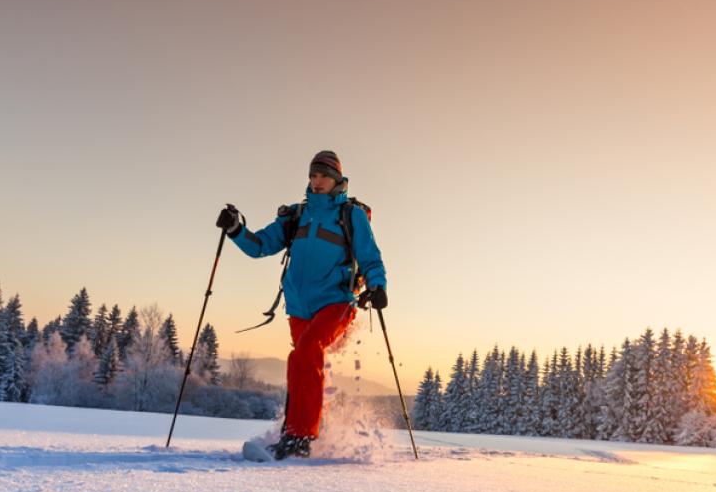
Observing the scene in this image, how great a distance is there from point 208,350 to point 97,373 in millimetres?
14665

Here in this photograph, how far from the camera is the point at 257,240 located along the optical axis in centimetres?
450

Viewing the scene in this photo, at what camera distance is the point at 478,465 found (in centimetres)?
314

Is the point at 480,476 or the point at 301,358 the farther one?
the point at 301,358

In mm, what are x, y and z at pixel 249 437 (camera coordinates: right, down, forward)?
(-854, 1517, 4823)

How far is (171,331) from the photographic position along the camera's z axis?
68.1m

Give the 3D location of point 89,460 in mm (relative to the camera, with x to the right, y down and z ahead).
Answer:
(-1033, 829, 2375)

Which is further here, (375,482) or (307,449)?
(307,449)

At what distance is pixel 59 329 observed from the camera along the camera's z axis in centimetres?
6979

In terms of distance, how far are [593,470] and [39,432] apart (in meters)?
3.06

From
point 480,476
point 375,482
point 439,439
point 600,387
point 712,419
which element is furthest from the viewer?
point 600,387

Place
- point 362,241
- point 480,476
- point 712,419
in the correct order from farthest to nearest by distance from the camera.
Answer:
point 712,419, point 362,241, point 480,476

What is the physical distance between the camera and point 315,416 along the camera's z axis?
3.56m

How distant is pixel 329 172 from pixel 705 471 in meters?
3.36

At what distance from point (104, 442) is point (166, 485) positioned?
1.61m

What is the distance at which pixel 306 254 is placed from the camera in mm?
4169

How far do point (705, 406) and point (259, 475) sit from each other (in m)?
50.7

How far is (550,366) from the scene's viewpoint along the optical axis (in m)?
56.5

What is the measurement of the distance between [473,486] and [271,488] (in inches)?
31.2

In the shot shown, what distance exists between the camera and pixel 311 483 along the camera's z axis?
2.05 meters

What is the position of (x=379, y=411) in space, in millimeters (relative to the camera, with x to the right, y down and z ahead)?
(146, 1105, 4035)

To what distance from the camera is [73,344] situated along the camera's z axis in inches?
2574

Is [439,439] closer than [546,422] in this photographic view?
Yes
